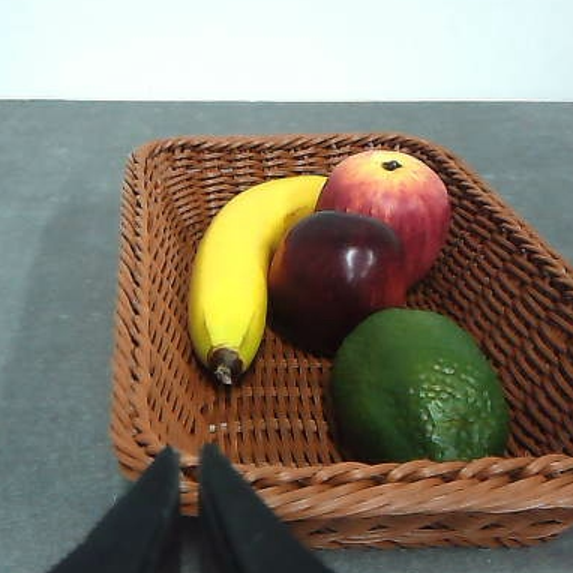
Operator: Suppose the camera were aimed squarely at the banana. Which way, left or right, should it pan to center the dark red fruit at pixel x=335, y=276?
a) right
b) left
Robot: a)
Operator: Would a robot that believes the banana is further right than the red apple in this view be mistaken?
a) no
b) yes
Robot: b)
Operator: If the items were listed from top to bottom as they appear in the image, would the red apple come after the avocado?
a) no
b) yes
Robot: a)
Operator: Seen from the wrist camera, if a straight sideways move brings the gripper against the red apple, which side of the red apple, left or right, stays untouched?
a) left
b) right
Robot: b)
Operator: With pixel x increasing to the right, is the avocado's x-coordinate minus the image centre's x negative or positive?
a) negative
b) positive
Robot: b)
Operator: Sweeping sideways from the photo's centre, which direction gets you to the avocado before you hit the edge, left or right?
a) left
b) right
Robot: b)
